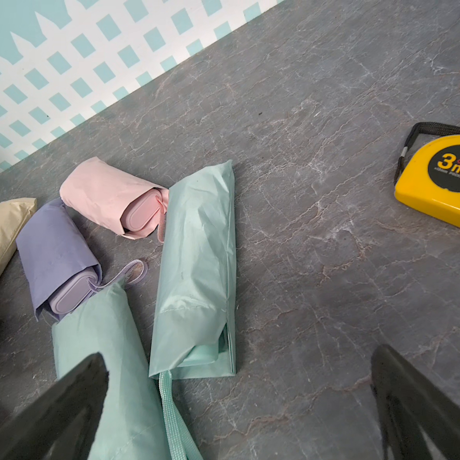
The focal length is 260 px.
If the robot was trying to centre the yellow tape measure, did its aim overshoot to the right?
no
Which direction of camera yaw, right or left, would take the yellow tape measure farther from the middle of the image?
left
